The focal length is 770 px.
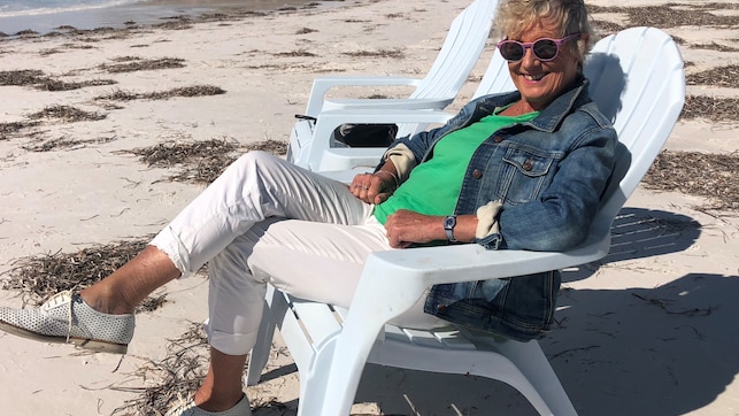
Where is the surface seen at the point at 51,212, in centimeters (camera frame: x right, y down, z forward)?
(-168, 2, 399)

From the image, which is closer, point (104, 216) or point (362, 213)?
point (362, 213)

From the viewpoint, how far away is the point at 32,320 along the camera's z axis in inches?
77.6

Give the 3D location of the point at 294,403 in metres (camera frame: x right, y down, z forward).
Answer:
(-0.24, 0.62, 2.43)

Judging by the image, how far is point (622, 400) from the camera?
2.44m

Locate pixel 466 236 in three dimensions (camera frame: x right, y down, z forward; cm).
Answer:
(24, 7, 193)

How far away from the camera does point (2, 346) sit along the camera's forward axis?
106 inches

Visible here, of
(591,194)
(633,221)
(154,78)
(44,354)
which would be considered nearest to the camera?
(591,194)

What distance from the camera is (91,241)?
142 inches

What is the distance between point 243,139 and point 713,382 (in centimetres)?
365

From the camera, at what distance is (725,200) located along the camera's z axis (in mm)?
4090

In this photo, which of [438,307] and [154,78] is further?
[154,78]

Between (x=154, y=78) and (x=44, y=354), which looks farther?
(x=154, y=78)

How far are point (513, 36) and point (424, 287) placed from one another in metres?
0.93

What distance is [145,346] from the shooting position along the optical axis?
8.94 feet

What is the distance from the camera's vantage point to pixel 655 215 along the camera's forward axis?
13.0 ft

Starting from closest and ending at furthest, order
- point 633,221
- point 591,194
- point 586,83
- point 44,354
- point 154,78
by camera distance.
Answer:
point 591,194
point 586,83
point 44,354
point 633,221
point 154,78

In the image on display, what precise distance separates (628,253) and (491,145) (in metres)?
1.68

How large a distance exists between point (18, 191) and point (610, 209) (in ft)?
11.5

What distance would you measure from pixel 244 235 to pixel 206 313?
1.05 m

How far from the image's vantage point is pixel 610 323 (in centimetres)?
294

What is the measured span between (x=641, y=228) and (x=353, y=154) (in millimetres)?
1463

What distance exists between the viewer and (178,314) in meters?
2.96
